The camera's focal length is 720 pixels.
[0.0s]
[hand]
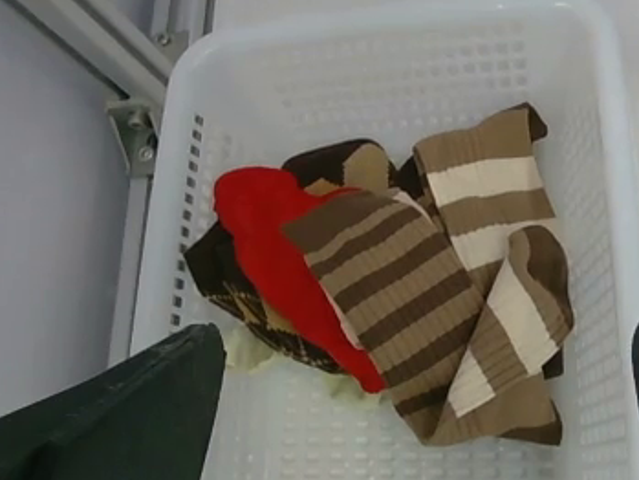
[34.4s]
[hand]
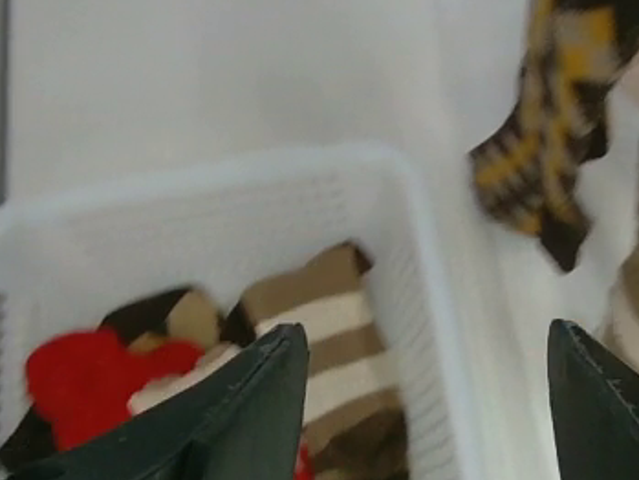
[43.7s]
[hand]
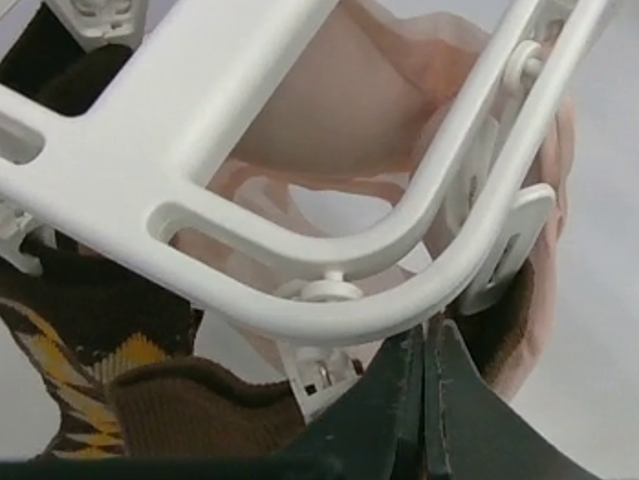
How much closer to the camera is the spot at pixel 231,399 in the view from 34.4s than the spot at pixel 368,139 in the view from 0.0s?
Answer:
15.3 inches.
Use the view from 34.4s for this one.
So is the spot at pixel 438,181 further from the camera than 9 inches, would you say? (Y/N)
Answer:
Y.
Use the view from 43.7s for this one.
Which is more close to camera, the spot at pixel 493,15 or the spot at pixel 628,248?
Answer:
The spot at pixel 628,248.
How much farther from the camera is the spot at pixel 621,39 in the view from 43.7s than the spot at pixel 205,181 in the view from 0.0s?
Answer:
10.7 inches.
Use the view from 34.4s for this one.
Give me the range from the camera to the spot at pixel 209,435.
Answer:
3.6 inches.
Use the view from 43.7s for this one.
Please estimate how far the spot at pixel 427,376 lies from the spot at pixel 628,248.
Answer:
20.8 inches.
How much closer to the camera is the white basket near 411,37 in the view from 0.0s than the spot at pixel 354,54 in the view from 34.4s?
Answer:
6.2 inches.
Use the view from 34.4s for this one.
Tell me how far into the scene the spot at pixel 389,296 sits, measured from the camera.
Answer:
18.5 inches.
